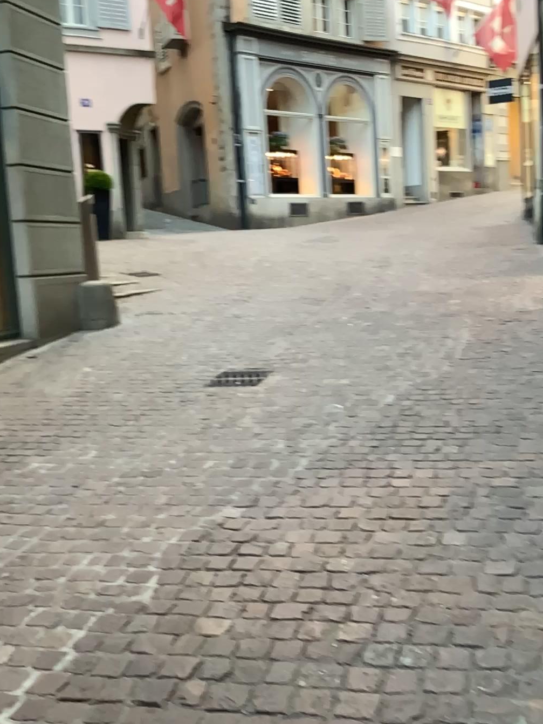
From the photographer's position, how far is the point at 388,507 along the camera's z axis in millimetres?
3266

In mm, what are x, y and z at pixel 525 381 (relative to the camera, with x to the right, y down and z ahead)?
(1407, 114, 4796)

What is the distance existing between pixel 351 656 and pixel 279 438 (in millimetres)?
2013

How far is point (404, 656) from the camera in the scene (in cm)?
226

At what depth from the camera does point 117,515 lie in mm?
3472

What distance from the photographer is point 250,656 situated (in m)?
2.35

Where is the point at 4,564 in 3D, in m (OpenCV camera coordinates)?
(-0.95, 0.72, 3.13)

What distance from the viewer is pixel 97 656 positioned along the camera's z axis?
8.00 feet

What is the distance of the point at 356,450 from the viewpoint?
3979 mm

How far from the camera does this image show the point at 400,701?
2083 millimetres

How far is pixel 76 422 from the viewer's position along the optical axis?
4.93 meters

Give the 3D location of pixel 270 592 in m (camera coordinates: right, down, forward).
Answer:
(0.00, 0.71, 2.70)

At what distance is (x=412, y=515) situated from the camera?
317 centimetres
